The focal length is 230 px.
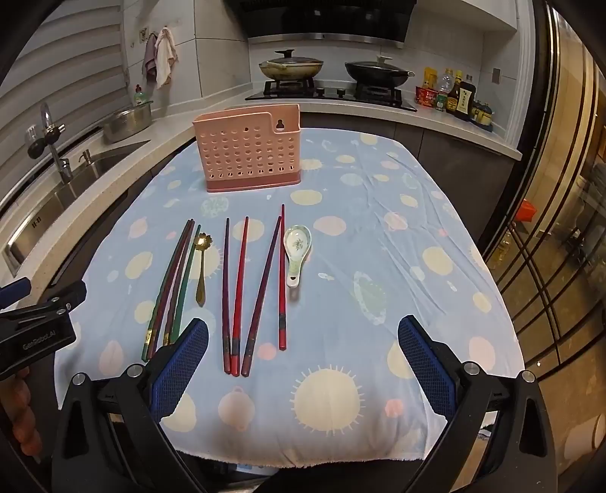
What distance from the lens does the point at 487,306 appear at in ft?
0.808

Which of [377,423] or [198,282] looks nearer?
[377,423]

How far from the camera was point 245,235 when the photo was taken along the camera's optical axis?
13.28 inches

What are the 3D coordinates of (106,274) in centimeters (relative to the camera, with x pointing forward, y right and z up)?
(28.2, -32.3, -3.2)

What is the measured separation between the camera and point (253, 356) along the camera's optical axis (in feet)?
0.712

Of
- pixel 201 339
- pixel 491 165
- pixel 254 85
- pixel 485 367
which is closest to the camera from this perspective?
pixel 201 339

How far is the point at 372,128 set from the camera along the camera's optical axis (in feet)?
2.642

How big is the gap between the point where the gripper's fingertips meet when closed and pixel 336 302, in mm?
139

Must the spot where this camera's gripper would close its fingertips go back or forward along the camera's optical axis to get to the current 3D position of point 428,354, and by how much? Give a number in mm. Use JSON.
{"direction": "back", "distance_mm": 50}

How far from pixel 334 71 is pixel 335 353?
1475mm

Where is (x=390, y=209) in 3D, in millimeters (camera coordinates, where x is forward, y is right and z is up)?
(385, 149, 78)

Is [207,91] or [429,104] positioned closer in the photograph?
[207,91]

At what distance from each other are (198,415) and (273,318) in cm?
13.4

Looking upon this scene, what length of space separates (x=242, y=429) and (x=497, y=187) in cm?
128.4

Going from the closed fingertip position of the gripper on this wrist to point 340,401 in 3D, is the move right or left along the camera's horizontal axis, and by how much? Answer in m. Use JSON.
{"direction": "right", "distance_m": 0.032}

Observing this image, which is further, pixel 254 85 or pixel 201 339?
pixel 254 85

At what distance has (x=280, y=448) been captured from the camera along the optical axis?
154mm

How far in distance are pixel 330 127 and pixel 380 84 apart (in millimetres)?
380

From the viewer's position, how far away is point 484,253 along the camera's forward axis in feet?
3.460

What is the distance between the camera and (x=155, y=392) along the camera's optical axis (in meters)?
0.058

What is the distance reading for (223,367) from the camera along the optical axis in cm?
20.7

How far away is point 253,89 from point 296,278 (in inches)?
57.88

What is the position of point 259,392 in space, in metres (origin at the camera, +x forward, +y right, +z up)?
(0.192, -0.042, -0.130)

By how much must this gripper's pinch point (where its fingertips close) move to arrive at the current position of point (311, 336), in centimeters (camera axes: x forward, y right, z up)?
(10.5, 0.6, -4.8)

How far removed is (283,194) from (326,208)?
0.279 ft

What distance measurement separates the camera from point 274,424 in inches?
6.71

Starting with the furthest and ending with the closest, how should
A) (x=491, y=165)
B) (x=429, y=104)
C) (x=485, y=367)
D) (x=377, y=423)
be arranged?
(x=429, y=104)
(x=491, y=165)
(x=485, y=367)
(x=377, y=423)
